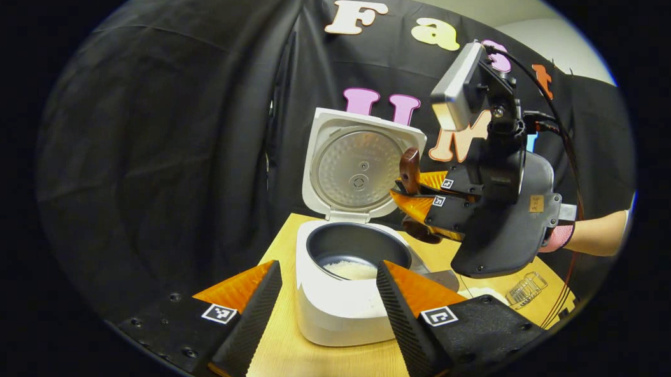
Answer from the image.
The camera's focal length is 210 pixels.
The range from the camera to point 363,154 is 38 cm.
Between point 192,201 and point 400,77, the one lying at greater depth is point 400,77.
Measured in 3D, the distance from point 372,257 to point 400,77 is 75 cm.
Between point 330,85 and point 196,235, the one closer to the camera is point 196,235.
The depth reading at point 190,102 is 38 cm.
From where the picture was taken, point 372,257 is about 43 cm away.
